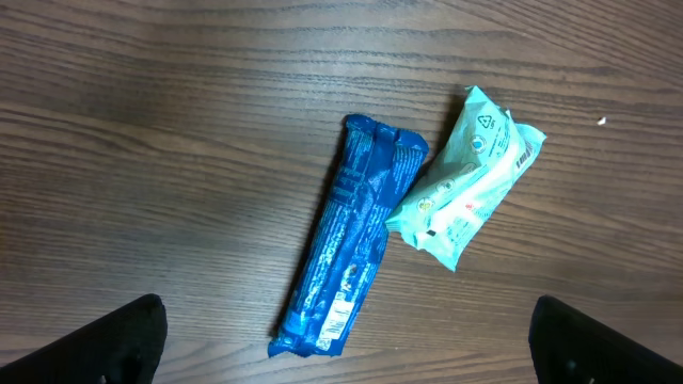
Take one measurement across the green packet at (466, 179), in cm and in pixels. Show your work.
Actual size ~ 11.6 cm
Edge pixels: (423, 249), (509, 113)
Size in the image = sqrt((509 - 423)**2 + (249 - 113)**2) = 161 px
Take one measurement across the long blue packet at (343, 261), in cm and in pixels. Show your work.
Actual size ~ 18.5 cm
Edge pixels: (312, 353), (390, 126)
Size in the image = sqrt((390 - 312)**2 + (353 - 126)**2) = 240 px
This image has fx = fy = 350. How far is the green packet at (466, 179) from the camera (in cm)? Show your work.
Distance = focal length * actual size / size in the image = 350 * 11.6 / 161 = 25.2 cm
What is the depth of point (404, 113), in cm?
25.4
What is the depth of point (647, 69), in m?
0.289
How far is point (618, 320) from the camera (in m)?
0.380
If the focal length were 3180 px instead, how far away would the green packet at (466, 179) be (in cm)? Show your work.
Distance = focal length * actual size / size in the image = 3180 * 11.6 / 161 = 229.1 cm
